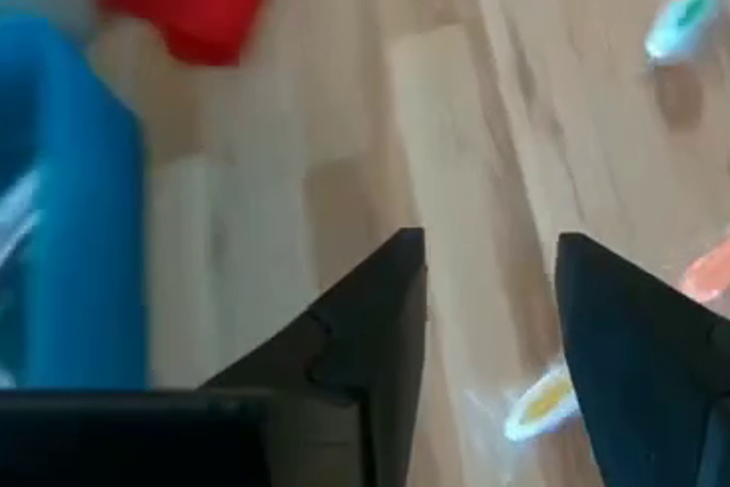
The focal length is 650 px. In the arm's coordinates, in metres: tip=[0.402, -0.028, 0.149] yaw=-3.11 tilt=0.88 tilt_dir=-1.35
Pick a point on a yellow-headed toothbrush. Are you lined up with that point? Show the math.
Yellow-headed toothbrush: at (541, 398)
Spot straight below the gripper: (549, 397)
Gap right in the picture ~ -0.003 m
Gap up in the picture ~ 0.000 m
Picture right, in the arm's axes = (cos(yaw), sin(yaw)) = (cos(-3.11), sin(-3.11)) = (-1.000, -0.032)
Picture up, in the arm's axes = (-sin(yaw), cos(yaw)) = (0.032, -1.000)
Move = gap right * picture right + gap up * picture up = -0.003 * (-1.000, -0.032) + 0.000 * (0.032, -1.000) = (0.003, 0.000) m
Target = tip + move = (0.402, -0.028) + (0.003, 0.000) = (0.405, -0.028) m
Length of the move = sqrt(0.003**2 + 0.000**2) = 0.003 m
Lined up (within 0.02 m)? 0.003 < 0.02, so yes
